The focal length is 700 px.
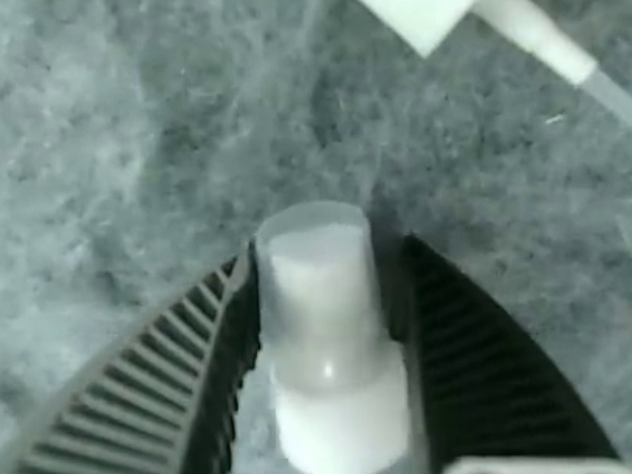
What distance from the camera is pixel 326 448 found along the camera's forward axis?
0.388 ft

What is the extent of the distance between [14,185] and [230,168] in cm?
3.6

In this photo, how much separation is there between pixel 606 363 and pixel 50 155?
0.105 metres

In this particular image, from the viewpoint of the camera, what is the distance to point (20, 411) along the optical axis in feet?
0.462

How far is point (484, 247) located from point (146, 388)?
0.199ft

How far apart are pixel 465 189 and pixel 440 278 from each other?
0.016 m

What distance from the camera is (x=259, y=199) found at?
4.73 inches

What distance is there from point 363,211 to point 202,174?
0.092ft

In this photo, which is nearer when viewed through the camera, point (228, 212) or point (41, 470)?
point (41, 470)

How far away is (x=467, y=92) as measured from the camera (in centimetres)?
11.1

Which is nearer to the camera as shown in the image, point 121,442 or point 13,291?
point 121,442

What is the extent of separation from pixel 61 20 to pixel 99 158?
0.023 meters

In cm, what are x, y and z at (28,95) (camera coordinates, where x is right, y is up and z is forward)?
(-4.6, 2.3, 11.3)

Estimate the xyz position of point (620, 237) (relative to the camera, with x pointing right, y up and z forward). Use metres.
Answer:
(0.052, 0.000, 0.121)

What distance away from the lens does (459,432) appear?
0.087 metres

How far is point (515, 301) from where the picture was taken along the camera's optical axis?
12.6 cm

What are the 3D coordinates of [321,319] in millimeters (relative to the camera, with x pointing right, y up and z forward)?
(1, -13, 111)

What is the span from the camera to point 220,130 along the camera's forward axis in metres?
0.115

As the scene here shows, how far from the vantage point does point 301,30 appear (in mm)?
108

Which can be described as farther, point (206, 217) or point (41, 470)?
point (206, 217)

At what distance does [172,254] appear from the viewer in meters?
0.125
